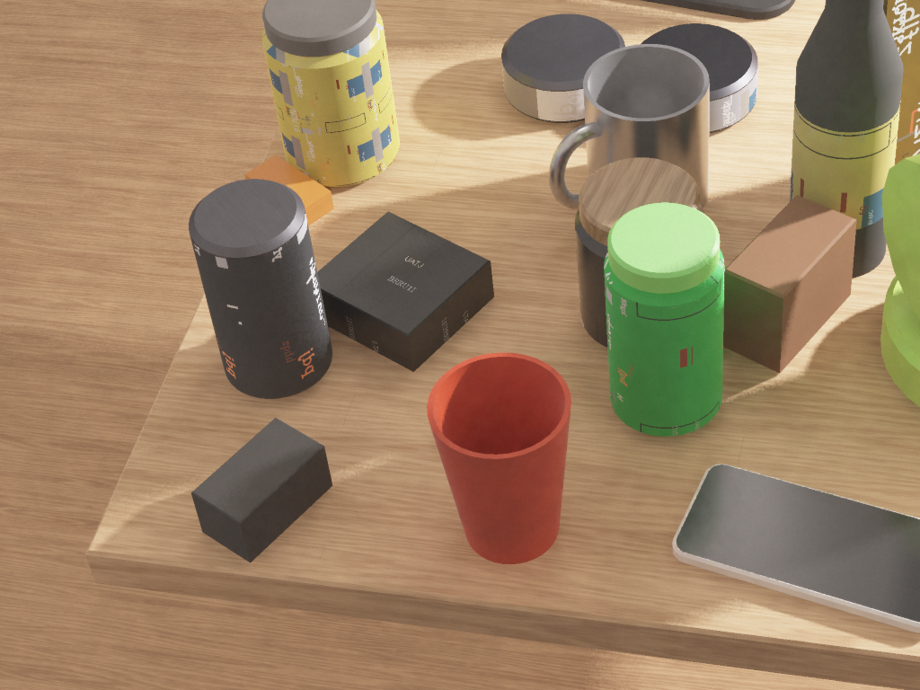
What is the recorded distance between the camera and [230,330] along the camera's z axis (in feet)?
3.549

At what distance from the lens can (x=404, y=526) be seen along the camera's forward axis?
104.3cm

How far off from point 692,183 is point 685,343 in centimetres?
11.0

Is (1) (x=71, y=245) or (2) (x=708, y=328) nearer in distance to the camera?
(2) (x=708, y=328)

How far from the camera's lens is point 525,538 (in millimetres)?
1000

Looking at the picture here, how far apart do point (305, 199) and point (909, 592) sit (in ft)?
1.551

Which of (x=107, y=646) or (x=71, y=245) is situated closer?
(x=107, y=646)

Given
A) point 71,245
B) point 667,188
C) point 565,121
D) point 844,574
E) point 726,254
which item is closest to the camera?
point 844,574

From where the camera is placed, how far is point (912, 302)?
1053 mm

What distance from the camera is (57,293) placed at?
8.256ft

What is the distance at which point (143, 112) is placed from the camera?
2779mm

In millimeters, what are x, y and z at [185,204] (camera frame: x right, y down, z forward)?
(-382, -196, 2622)

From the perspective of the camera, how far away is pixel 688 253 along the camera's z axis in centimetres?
98.9

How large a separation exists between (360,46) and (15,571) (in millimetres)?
1189

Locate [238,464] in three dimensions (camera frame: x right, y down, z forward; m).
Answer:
(-0.122, 0.066, 1.038)

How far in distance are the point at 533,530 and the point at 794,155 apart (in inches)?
11.32

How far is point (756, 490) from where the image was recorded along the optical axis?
102.8cm
